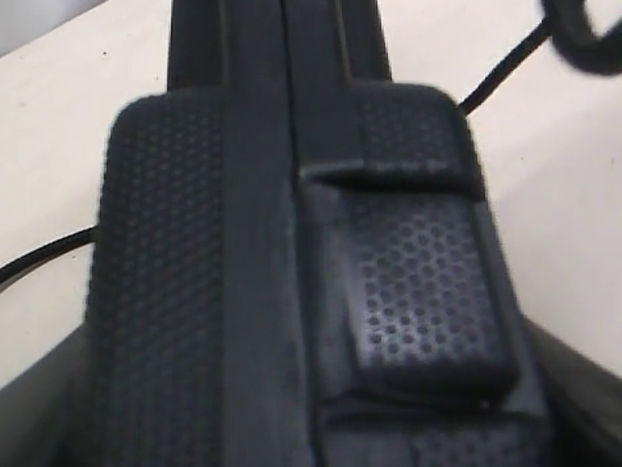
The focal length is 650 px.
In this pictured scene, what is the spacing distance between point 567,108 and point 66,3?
336 mm

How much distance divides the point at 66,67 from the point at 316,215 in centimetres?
38.5

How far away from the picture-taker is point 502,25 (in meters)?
0.43

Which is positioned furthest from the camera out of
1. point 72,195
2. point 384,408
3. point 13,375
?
point 72,195

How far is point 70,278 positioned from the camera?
1.091 ft

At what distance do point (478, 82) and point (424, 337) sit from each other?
1.149ft

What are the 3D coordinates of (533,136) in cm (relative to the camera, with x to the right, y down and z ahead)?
(12.8, -5.6, 37.5)

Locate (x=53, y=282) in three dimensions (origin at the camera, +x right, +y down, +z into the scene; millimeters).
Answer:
(-132, 25, 332)

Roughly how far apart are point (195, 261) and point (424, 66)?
0.36m

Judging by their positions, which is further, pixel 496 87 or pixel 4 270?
pixel 496 87

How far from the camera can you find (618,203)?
0.35 metres

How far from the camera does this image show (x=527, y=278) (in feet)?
1.07

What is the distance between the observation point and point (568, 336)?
31.0 centimetres

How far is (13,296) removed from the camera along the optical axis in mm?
328

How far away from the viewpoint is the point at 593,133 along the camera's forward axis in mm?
375

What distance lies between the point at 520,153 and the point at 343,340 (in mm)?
319

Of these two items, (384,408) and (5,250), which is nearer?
(384,408)

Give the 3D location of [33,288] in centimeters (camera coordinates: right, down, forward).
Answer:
(-14.1, 2.8, 33.0)

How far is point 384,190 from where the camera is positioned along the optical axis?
0.301ft

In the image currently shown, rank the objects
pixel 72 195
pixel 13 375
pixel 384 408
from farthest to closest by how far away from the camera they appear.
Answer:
pixel 72 195 → pixel 13 375 → pixel 384 408

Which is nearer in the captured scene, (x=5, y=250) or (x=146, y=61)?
(x=5, y=250)

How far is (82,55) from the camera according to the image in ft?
1.39

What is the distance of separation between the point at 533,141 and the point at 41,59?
316mm
